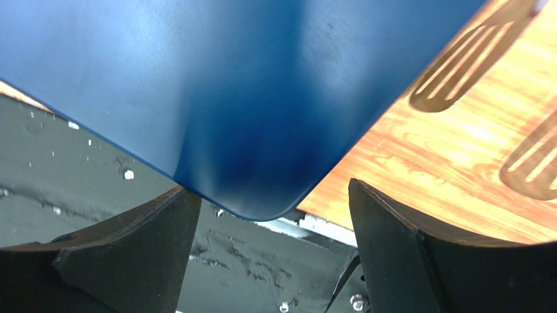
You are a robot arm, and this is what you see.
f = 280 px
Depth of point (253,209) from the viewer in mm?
122 millimeters.
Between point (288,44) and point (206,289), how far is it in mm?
188 millimeters.
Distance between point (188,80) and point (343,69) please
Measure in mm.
56 millimeters.
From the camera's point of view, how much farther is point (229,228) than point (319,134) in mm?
87 millimeters.
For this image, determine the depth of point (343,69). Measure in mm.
99 millimeters.
